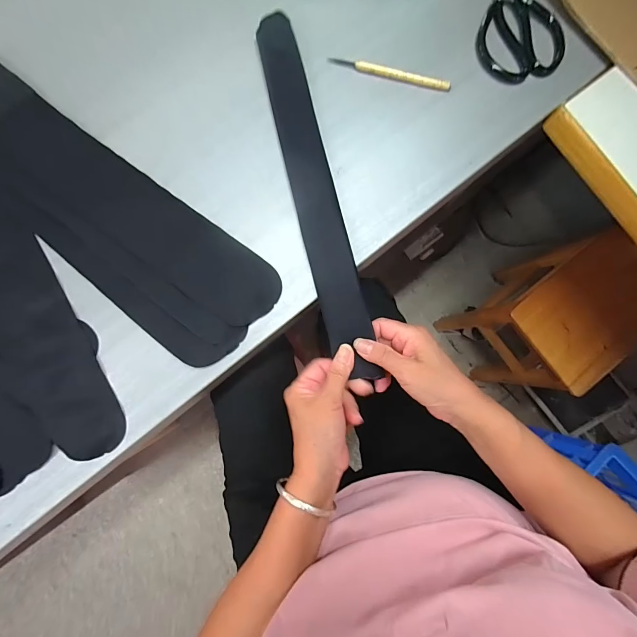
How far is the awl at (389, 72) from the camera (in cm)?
40.4
